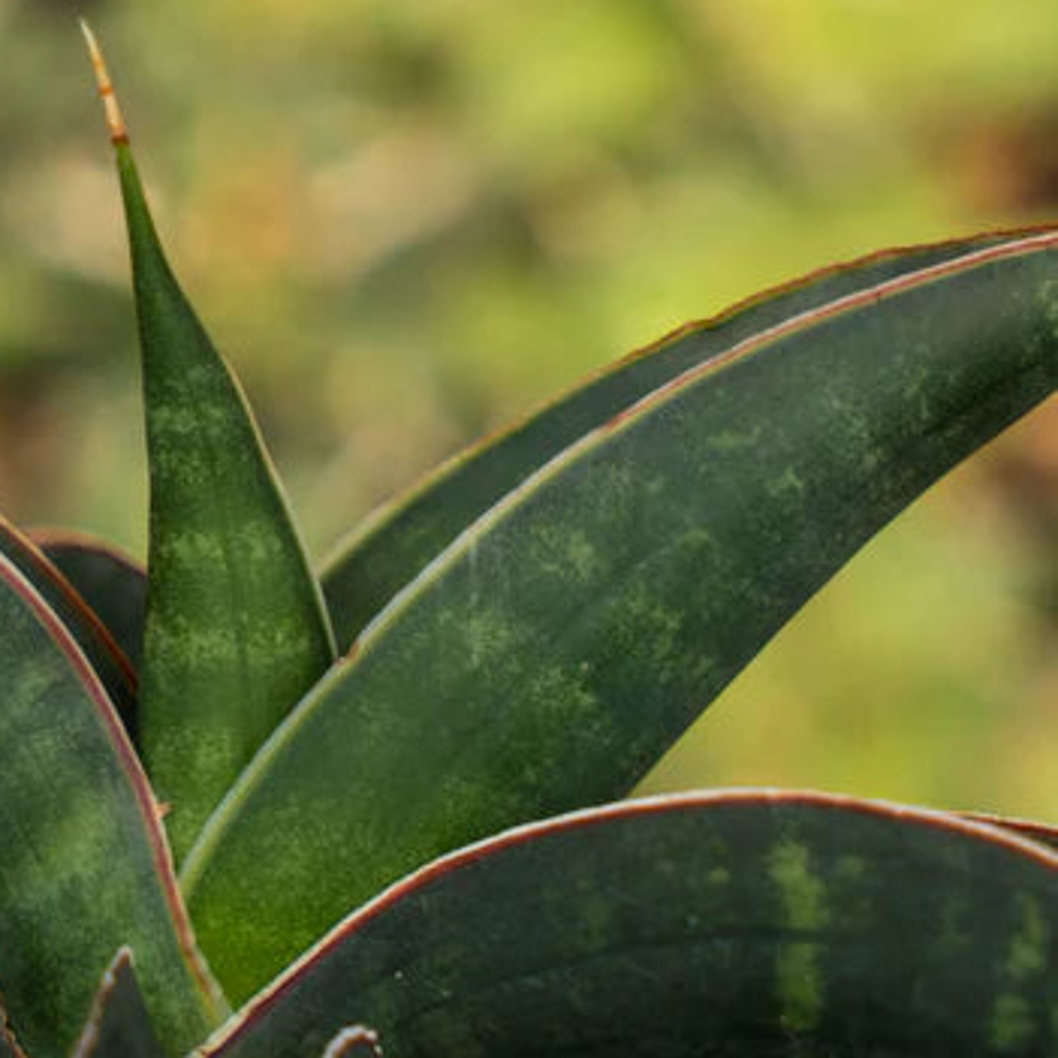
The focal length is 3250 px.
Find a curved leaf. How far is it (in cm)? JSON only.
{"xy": [206, 550], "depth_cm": 32.0}
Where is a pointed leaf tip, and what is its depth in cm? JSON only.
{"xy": [107, 88], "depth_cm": 30.6}
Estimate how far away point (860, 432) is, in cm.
30.8
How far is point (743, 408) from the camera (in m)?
0.309
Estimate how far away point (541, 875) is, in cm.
30.2
